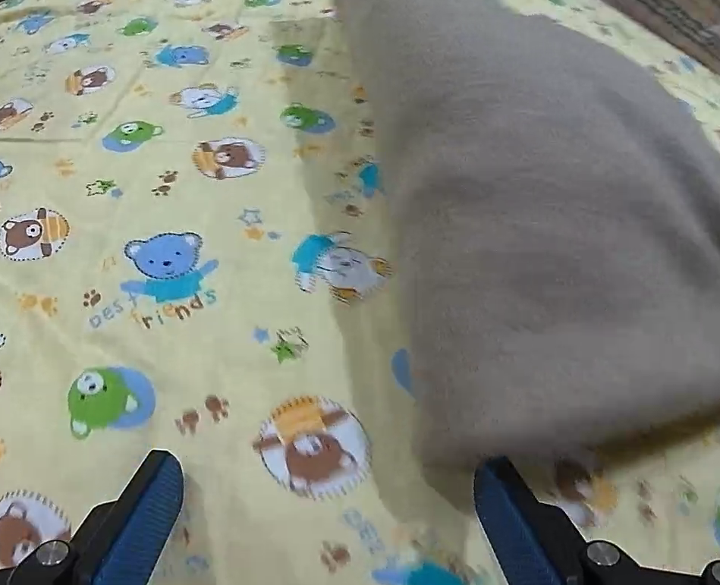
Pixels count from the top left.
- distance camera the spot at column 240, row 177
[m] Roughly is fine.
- 0.19 metres
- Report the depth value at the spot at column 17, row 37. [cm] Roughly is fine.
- 24 centimetres
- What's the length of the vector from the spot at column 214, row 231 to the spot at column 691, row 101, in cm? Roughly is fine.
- 56 centimetres
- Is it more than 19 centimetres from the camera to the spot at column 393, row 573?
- no
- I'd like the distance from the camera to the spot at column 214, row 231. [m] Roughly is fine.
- 0.17 metres
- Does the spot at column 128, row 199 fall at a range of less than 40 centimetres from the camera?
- yes
